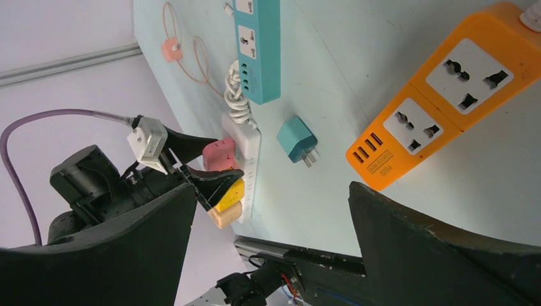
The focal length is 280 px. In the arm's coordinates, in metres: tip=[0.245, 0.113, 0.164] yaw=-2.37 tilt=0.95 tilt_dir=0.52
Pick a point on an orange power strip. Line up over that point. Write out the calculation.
Orange power strip: at (481, 67)
Where the gripper would land: (400, 117)
Gap right in the image ≈ 0.035 m
Gap up in the image ≈ 0.050 m
Image right, in the arm's axes = (cos(yaw), sin(yaw)) = (cos(-2.37), sin(-2.37)) = (-0.717, -0.697)
Image up, in the arm's axes = (-sin(yaw), cos(yaw)) = (0.697, -0.717)
Move = gap right * image right + gap up * image up = 0.035 * (-0.717, -0.697) + 0.050 * (0.697, -0.717) = (0.010, -0.060) m
Goal = tip + move = (0.245, 0.113) + (0.010, -0.060) = (0.255, 0.053) m
Length of the move = sqrt(0.010^2 + (-0.060)^2) = 0.061 m
Lined up already (within 0.02 m)? 0.061 >= 0.02, so no
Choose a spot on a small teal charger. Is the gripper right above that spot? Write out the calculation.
Small teal charger: at (297, 140)
Where the gripper would land: (400, 117)
Gap right in the image ≈ -0.117 m
Gap up in the image ≈ -0.091 m
Image right, in the arm's axes = (cos(yaw), sin(yaw)) = (cos(-2.37), sin(-2.37)) = (-0.717, -0.697)
Image up, in the arm's axes = (-sin(yaw), cos(yaw)) = (0.697, -0.717)
Move = gap right * image right + gap up * image up = -0.117 * (-0.717, -0.697) + (-0.091) * (0.697, -0.717) = (0.020, 0.147) m
Goal = tip + move = (0.245, 0.113) + (0.020, 0.147) = (0.265, 0.260) m
Length of the move = sqrt(0.020^2 + 0.147^2) = 0.148 m
Lined up (within 0.02 m)? 0.148 >= 0.02, so no
